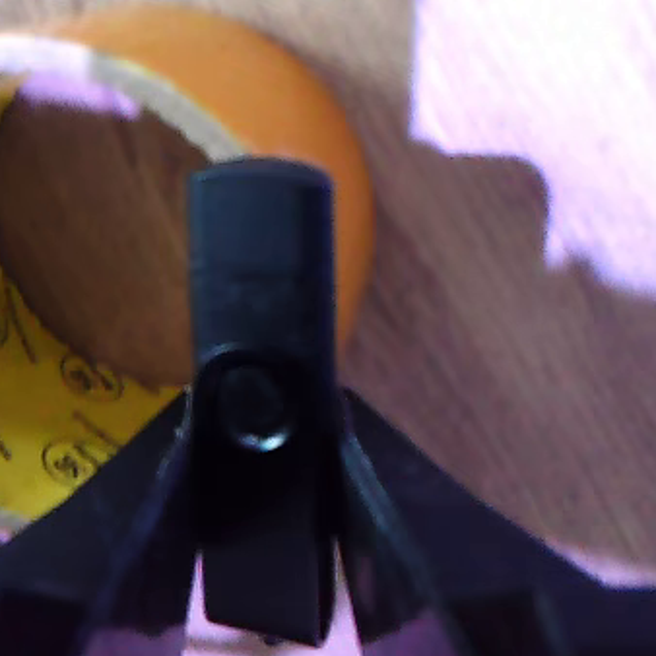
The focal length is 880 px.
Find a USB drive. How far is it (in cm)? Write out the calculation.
Pixel: (261, 400)
Opposite edges: (193, 403), (337, 400)
Size in the image = √((337 - 193)² + (403 - 400)²) = 144 px
Real size ≈ 1.9 cm
Depth = focal length × real size / size in the image = 880 × 1.9 / 144 = 11.6 cm
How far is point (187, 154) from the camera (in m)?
0.169
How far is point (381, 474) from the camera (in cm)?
10.2
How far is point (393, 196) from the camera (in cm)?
16.1
